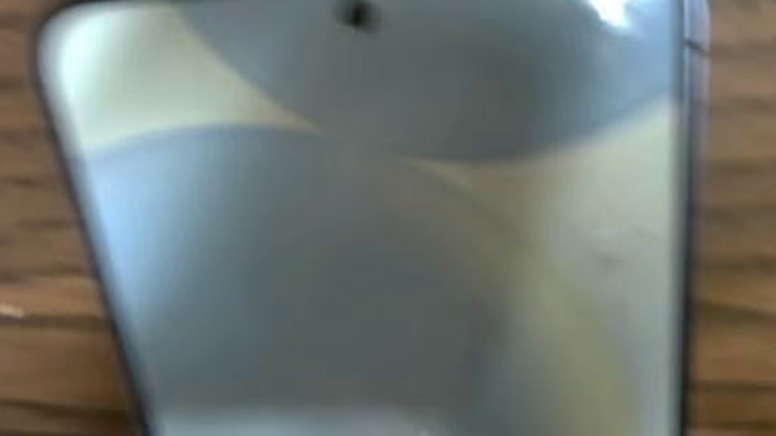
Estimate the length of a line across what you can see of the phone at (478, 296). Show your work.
True size: about 8.1 cm
Edge pixels: (106, 296), (684, 296)
Size in the image = 684 - 106 = 578 px
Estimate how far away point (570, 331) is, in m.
0.084
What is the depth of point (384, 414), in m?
0.086
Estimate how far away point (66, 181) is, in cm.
7.9
